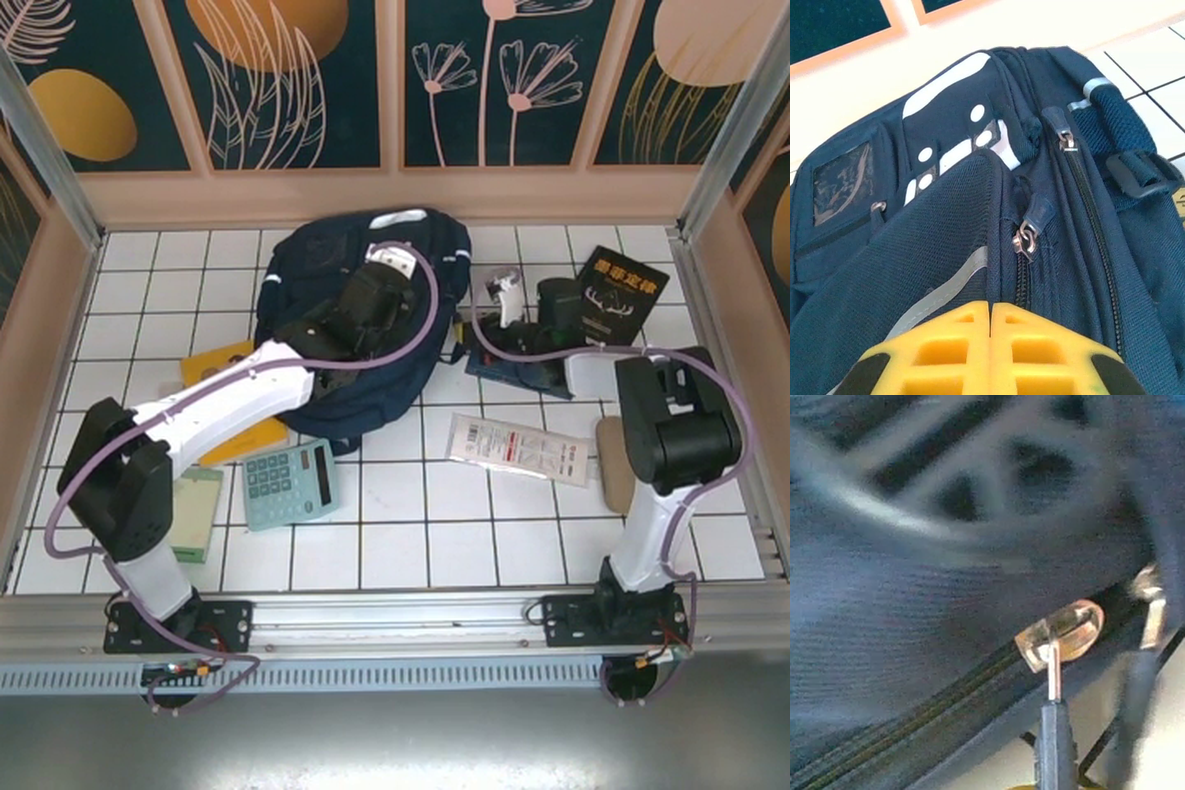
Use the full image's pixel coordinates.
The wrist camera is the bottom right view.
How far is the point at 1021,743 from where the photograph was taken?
21.0 cm

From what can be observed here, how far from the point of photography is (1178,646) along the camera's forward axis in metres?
0.20

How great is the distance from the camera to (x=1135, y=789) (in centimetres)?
17.8

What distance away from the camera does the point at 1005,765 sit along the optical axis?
20.8 cm

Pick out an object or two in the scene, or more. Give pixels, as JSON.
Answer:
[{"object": "metal slider", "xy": [1061, 633]}]
